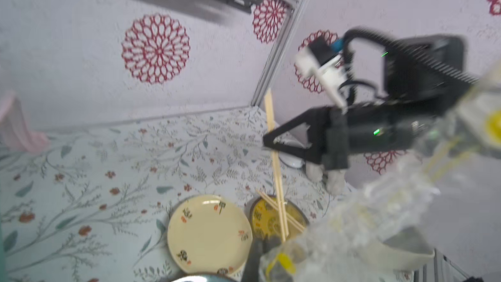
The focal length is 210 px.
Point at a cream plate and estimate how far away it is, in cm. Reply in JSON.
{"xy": [208, 231], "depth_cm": 38.9}
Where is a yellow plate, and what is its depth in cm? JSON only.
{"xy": [263, 215], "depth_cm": 47.4}
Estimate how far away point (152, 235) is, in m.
0.35
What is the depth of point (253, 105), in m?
0.93
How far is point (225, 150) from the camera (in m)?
0.59
